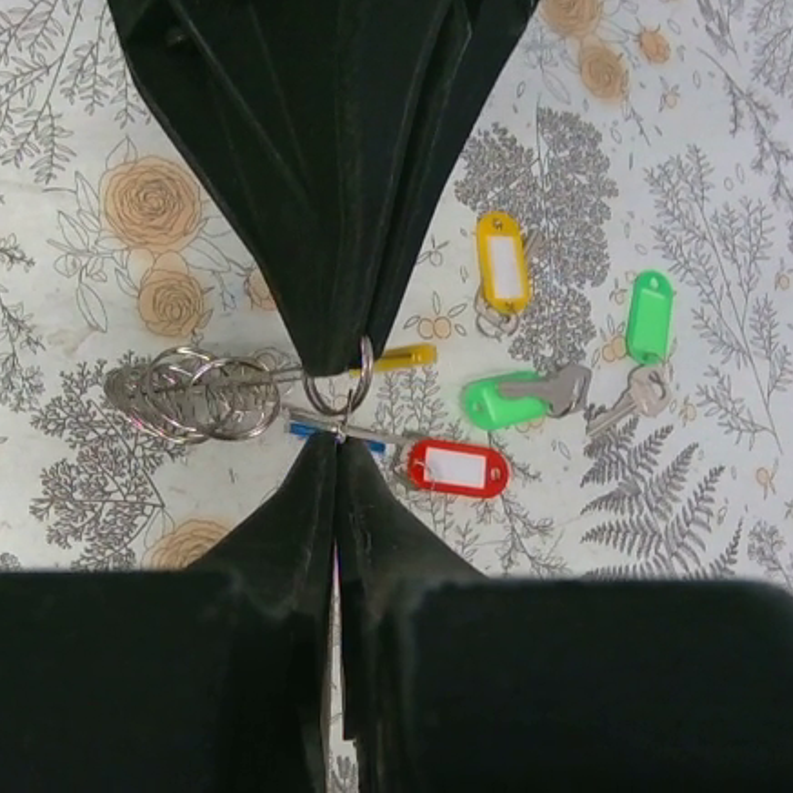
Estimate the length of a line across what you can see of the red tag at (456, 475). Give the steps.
Real span ~ 2.2 cm
Edges: (454, 494), (462, 444)
Apparent span = sqrt((462 - 454)**2 + (494 - 444)**2) = 51 px
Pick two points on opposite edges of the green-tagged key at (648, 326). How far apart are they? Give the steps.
Real span ~ 4.8 cm
Edges: (644, 364), (654, 272)
Apparent span = sqrt((654 - 644)**2 + (364 - 272)**2) = 93 px
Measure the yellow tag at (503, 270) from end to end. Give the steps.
Real span ~ 4.8 cm
Edges: (493, 214), (512, 314)
Apparent span = sqrt((512 - 493)**2 + (314 - 214)**2) = 102 px
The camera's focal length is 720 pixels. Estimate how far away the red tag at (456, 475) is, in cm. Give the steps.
Depth = focal length * real span / apparent span = 720 * 2.2 / 51 = 31.1 cm
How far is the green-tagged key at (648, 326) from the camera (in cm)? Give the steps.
Depth = focal length * real span / apparent span = 720 * 4.8 / 93 = 37.2 cm
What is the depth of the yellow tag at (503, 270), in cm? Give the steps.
Depth = focal length * real span / apparent span = 720 * 4.8 / 102 = 33.9 cm
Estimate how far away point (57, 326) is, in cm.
26.9
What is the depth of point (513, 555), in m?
0.318
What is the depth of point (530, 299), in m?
0.332
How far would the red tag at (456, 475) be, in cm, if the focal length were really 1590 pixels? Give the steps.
Depth = focal length * real span / apparent span = 1590 * 2.2 / 51 = 68.6 cm
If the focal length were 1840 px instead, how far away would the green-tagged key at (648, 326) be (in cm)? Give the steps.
Depth = focal length * real span / apparent span = 1840 * 4.8 / 93 = 95.0 cm
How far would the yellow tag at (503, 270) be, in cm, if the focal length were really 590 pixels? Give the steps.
Depth = focal length * real span / apparent span = 590 * 4.8 / 102 = 27.8 cm
